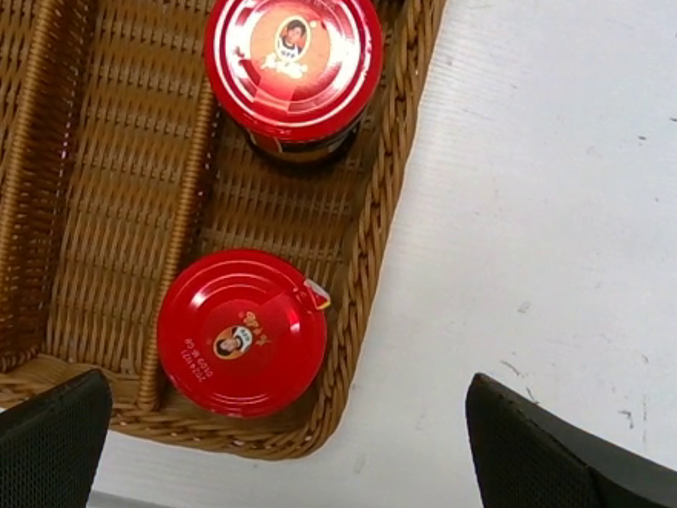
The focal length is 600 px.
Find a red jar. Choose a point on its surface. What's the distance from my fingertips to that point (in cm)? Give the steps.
Where the fingertips would meet: at (286, 387), depth ~ 14.9 cm
Red jar: at (292, 46), depth ~ 21.8 cm
Ahead = object depth - fingertip depth = 21.8 - 14.9 = 6.9 cm
Right of the fingertips ~ -0.1 cm
Down from the fingertips ~ -11.6 cm
Distance = sqrt(ahead**2 + right**2 + down**2) = sqrt(6.9**2 + (-0.1)**2 + (-11.6)**2) = 13.5 cm
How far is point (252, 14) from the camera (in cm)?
21.7
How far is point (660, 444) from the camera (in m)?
0.40
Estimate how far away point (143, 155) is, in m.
0.35
